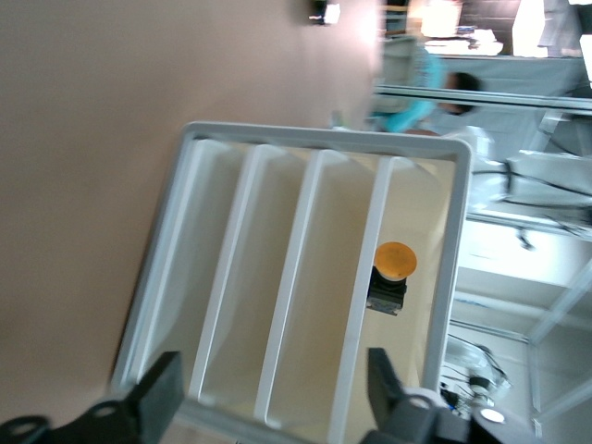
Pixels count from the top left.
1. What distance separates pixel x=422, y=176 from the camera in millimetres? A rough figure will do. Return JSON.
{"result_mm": 331}
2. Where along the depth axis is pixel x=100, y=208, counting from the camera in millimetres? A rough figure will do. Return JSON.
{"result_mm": 307}
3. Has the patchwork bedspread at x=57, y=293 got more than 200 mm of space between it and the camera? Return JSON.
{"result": null}
